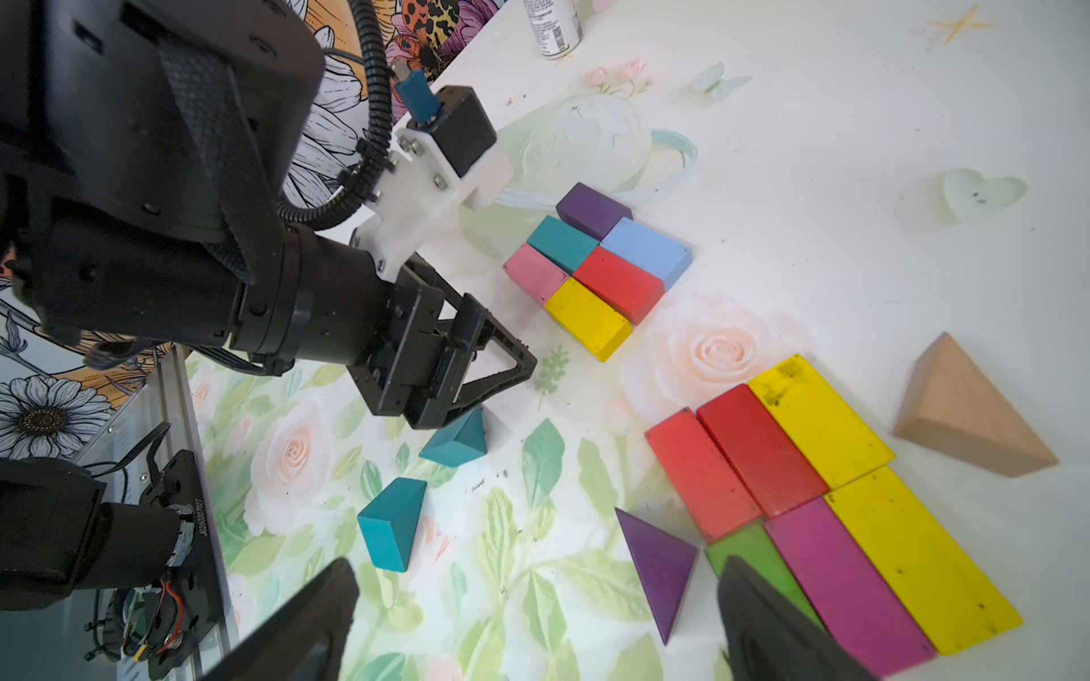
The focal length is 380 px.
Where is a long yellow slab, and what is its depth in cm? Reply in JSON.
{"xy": [921, 554], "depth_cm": 15.5}
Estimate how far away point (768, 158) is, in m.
0.27
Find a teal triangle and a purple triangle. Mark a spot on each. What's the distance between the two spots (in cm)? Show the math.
Teal triangle: pixel (456, 439), depth ≈ 25.2 cm
Purple triangle: pixel (658, 560), depth ≈ 17.9 cm
Offset in the image plane ≈ 11.6 cm
Depth offset = 25.2 - 17.9 = 7.3 cm
Straight-line distance = sqrt(offset in the image plane^2 + depth offset^2) = sqrt(11.6^2 + 7.3^2) = 13.7 cm
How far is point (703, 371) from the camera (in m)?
0.23
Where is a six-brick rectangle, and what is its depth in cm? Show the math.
Pixel: (595, 268)
Edge pixels: (551, 316), (636, 222)
Size in the image = sqrt((636 - 551)^2 + (316 - 222)^2) = 127 px
Actual size ≈ 9.0 cm
Depth = focal length * actual size / size in the image = 380 * 9.0 / 127 = 26.9 cm
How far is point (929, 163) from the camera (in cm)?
22.9
